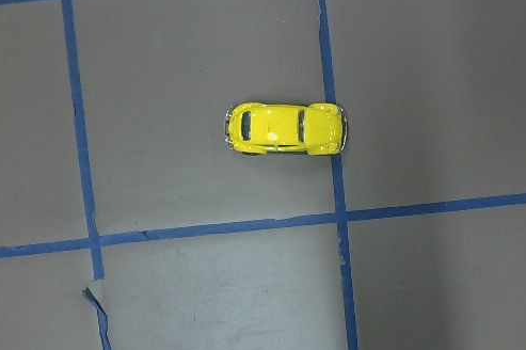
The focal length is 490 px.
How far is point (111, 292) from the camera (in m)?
0.484
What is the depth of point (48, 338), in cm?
48.6
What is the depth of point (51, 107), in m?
0.474
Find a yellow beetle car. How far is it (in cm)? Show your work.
Location: (258, 127)
Endpoints: (225, 128), (347, 128)
Size in pixels = 347 - 225 = 122 px
Actual size ≈ 11.4 cm
Distance from the camera = focal length * actual size / size in pixels = 490 * 11.4 / 122 = 45.8 cm
